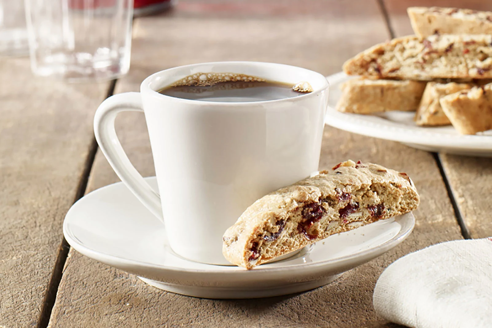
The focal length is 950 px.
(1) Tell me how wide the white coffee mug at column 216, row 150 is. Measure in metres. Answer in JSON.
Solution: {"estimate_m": 0.089}
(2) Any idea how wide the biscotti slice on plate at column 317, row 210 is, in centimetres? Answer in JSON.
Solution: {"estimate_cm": 2.7}
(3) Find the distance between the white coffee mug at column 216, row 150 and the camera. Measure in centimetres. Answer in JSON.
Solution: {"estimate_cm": 41.5}
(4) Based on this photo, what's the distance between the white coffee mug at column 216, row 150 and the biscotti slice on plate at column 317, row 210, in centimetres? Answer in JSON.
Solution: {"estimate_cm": 5.1}
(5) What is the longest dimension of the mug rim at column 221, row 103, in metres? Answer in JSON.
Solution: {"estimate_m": 0.084}
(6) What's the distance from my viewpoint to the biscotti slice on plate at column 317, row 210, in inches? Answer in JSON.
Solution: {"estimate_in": 16.3}
